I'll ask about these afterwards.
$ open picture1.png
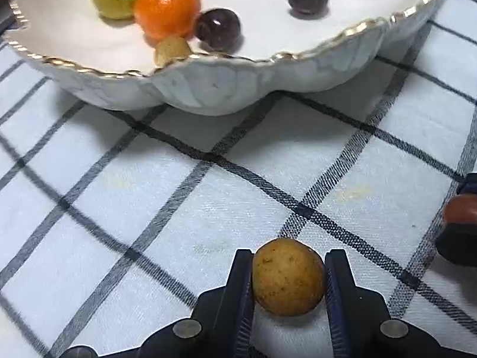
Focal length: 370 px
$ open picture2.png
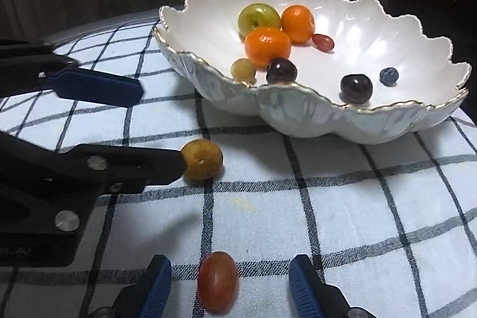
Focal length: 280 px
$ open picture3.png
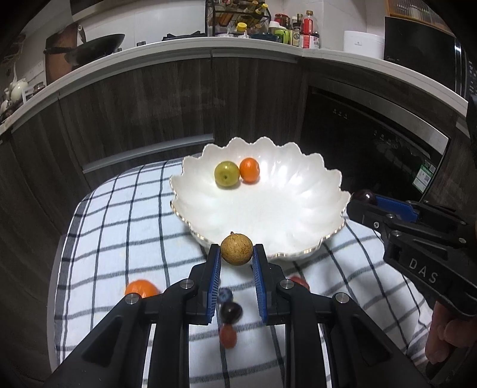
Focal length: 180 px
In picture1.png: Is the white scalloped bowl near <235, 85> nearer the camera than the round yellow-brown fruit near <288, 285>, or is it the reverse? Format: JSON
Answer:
{"value": "round yellow-brown fruit"}
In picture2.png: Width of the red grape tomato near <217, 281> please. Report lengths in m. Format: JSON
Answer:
{"value_m": 0.02}
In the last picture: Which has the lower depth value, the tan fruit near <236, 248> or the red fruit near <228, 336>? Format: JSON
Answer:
{"value": "tan fruit"}
